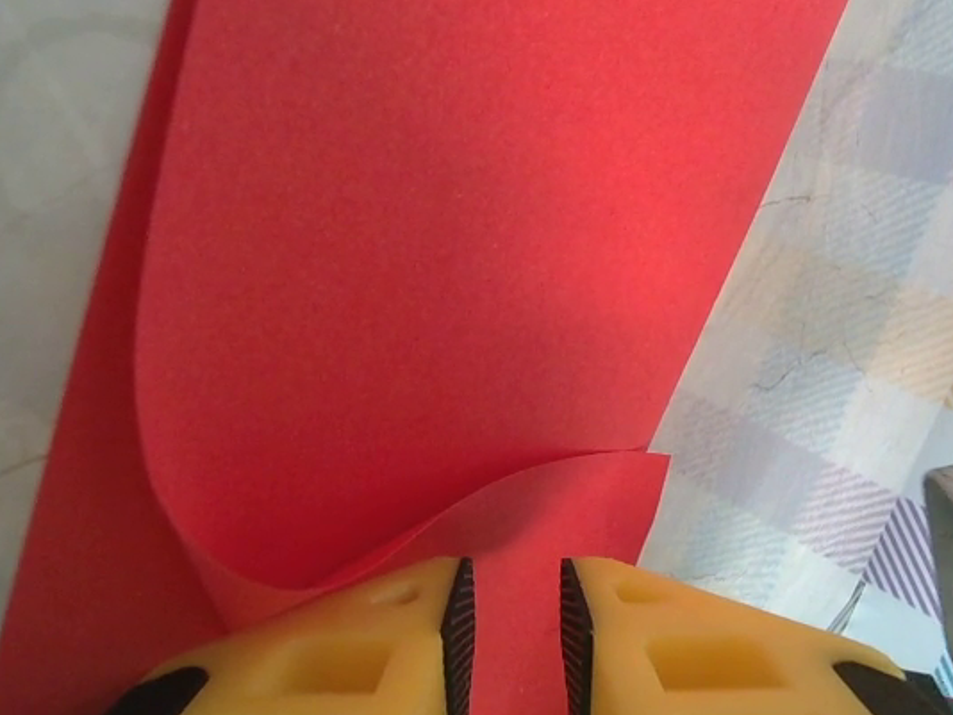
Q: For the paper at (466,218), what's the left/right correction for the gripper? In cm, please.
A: Left 0.5 cm
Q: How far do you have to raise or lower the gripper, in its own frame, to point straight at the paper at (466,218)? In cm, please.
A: Up 5.0 cm
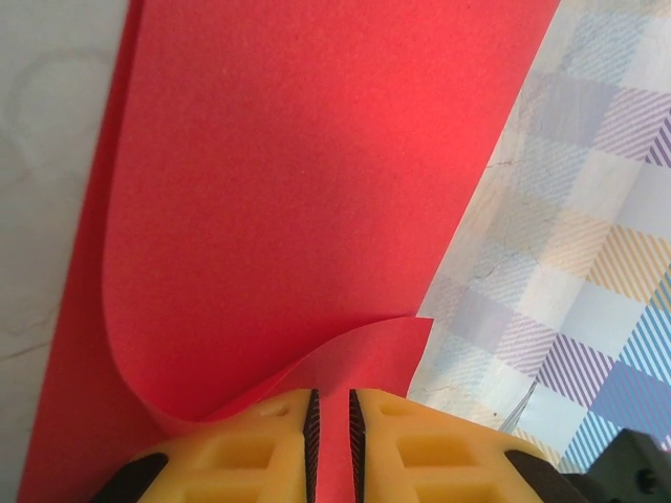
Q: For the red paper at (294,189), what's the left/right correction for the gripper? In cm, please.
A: Left 0.7 cm
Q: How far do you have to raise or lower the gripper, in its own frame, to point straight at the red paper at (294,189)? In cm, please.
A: Up 5.2 cm
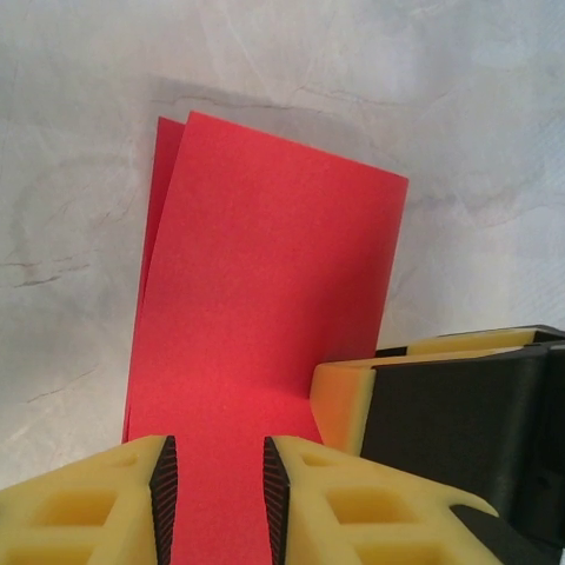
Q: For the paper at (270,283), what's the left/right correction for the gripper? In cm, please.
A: Right 1.6 cm
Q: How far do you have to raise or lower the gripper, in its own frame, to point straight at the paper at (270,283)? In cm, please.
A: Up 0.9 cm
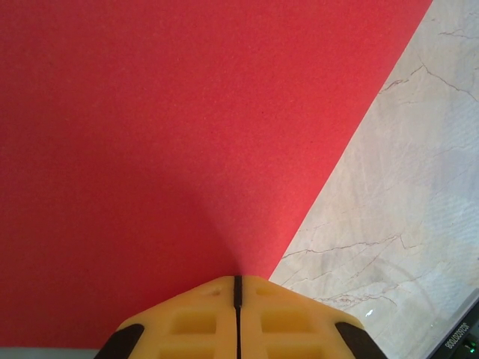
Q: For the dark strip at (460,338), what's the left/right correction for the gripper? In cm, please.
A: Right 23.2 cm
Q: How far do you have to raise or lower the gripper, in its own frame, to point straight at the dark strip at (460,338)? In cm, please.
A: Down 20.7 cm
